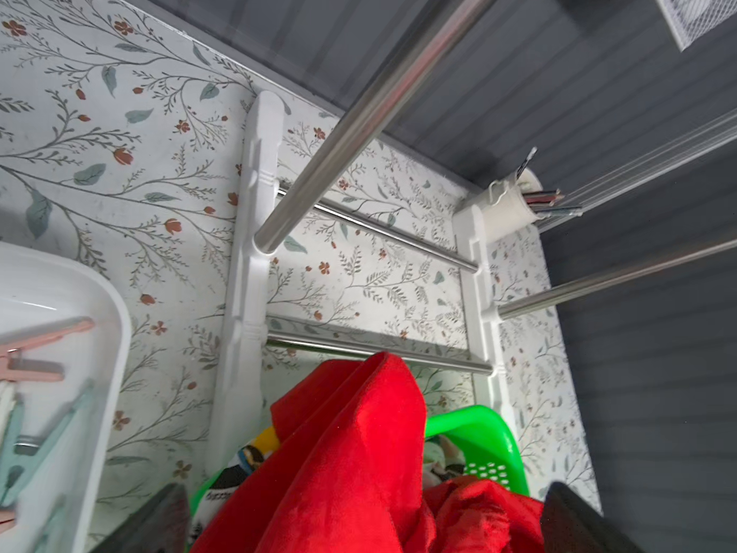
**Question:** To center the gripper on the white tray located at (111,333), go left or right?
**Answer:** I'm going with left.

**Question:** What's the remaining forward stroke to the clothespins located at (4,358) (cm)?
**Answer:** 13.7 cm.

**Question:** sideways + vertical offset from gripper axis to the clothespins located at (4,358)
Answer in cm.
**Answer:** Move 24.2 cm to the left and 5.6 cm down.

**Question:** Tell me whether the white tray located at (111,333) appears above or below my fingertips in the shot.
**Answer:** In the shot, the white tray located at (111,333) is above the fingertips.

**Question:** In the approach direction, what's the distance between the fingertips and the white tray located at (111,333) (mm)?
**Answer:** It's 166 mm.

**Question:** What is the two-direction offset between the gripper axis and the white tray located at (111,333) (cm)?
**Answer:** To line the gripper up with the white tray located at (111,333) in its own frame, it should move 18.8 cm to the left and 5.6 cm down.

